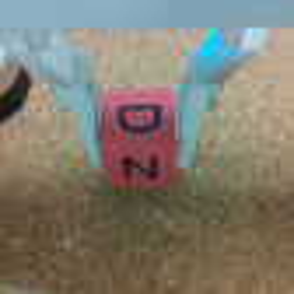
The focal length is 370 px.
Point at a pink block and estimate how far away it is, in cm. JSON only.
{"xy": [138, 141], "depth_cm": 16.9}
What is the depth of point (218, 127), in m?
0.22
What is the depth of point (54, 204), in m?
0.20
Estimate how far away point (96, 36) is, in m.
0.27
